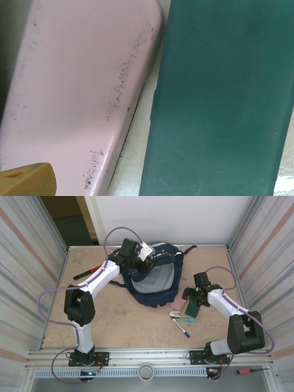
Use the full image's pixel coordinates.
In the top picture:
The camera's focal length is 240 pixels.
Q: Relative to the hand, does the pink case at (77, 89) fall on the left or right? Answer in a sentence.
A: Relative to the gripper, the pink case at (77, 89) is on the left.
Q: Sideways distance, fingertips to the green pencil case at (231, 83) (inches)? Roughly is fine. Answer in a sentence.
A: In the left-right direction, the green pencil case at (231, 83) is displaced from the claw by 1 in right.
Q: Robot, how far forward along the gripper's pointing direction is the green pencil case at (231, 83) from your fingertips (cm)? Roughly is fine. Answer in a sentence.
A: The along-axis distance from the fingertips to the green pencil case at (231, 83) works out to 4 cm.
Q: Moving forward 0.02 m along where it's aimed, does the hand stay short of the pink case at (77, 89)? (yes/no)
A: yes
